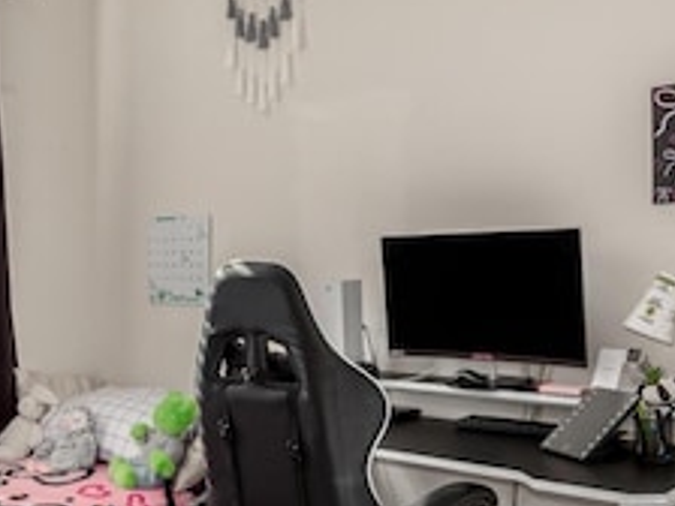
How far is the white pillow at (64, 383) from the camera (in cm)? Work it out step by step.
Opposite edges: (15, 376), (103, 385)
Actual span ≈ 35.8 cm
Span in the image = √((103 - 15)² + (385 - 376)²) = 88 px
Focal length ≈ 940 px
Depth = focal length × actual span / span in the image = 940 × 35.8 / 88 = 382.4 cm
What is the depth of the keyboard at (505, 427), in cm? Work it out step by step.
Opposite edges: (460, 418), (550, 434)
Actual span ≈ 25.7 cm
Span in the image = √((550 - 460)² + (434 - 418)²) = 91 px
Depth = focal length × actual span / span in the image = 940 × 25.7 / 91 = 265.5 cm
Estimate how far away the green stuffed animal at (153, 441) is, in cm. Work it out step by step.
Opposite edges: (185, 393), (128, 490)
Actual span ≈ 38.2 cm
Span in the image = √((185 - 128)² + (490 - 393)²) = 113 px
Depth = focal length × actual span / span in the image = 940 × 38.2 / 113 = 317.8 cm
